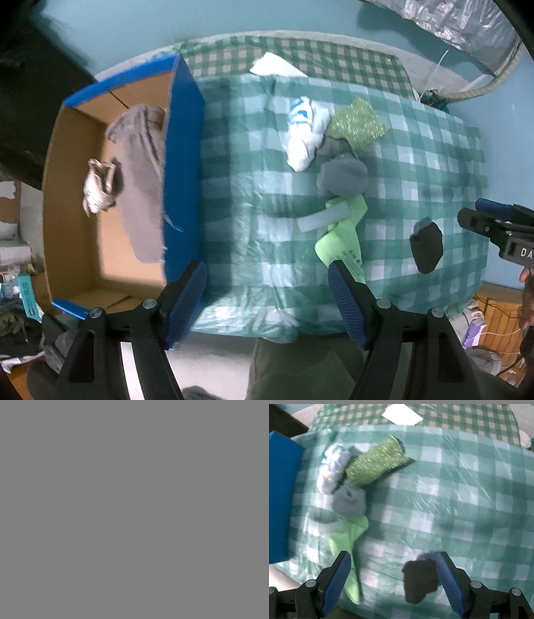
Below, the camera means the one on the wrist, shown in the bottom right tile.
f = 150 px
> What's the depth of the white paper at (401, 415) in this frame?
24.2 in
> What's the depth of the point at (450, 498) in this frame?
9.3 in
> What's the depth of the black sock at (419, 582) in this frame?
7.7 in
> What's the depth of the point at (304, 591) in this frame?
2.4 in
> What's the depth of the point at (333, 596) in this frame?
2.9 in
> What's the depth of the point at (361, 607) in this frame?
9.6 in
